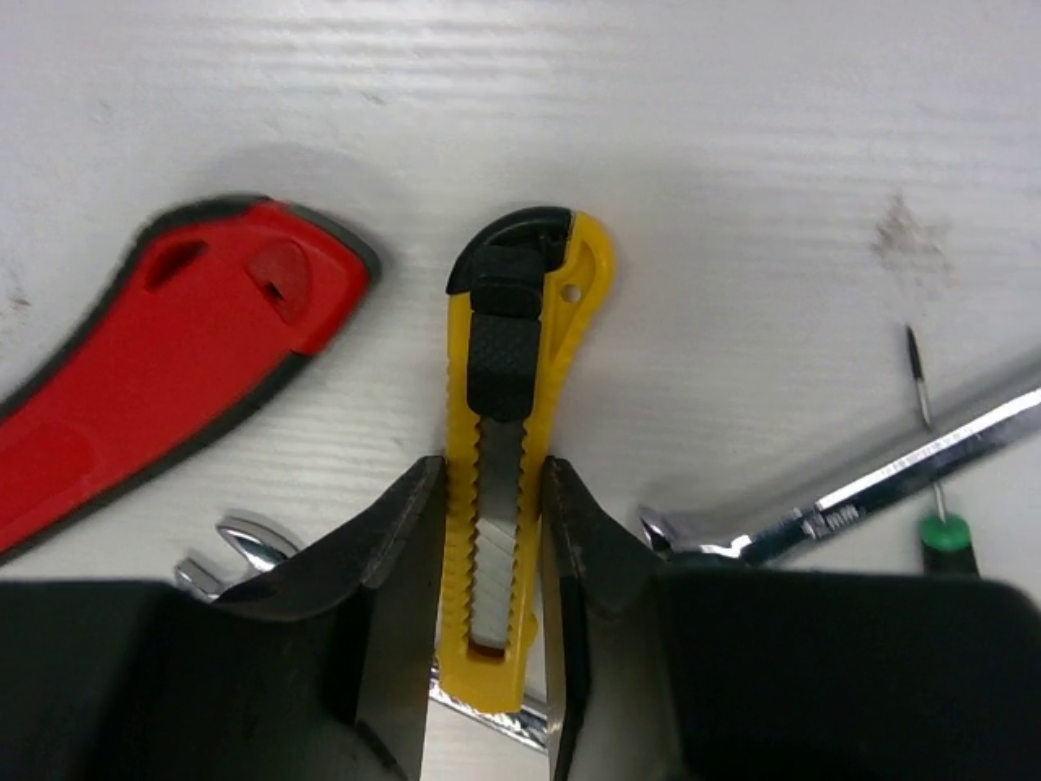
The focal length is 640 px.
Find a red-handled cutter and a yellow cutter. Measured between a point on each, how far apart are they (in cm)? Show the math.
Red-handled cutter: at (163, 358), depth ≈ 12.0 cm
Yellow cutter: at (518, 375), depth ≈ 12.5 cm
Gap across the image ≈ 6.8 cm
Depth gap = 12.5 − 12.0 = 0.5 cm
Straight-line distance = √(gap across the image² + depth gap²) = √(6.8² + 0.5²) = 6.8 cm
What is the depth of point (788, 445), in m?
0.145
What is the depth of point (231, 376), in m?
0.121
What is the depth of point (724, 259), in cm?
13.1
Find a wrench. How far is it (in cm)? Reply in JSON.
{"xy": [879, 480], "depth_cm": 14.4}
